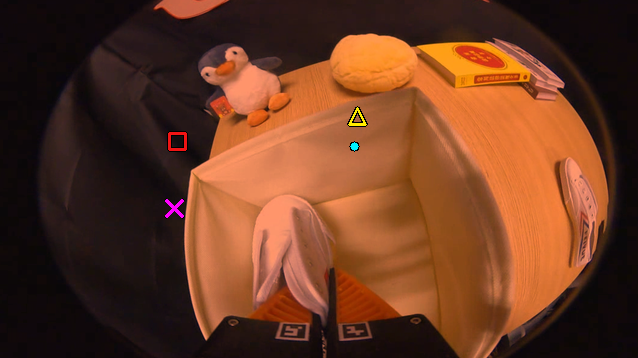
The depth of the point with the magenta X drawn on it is 608 mm.
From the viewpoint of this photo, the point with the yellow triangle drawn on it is 134 mm away.
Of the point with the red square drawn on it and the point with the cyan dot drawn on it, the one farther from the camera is the point with the red square drawn on it.
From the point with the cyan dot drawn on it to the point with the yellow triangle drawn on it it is 35 mm.
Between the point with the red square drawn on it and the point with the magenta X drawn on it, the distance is 298 mm.
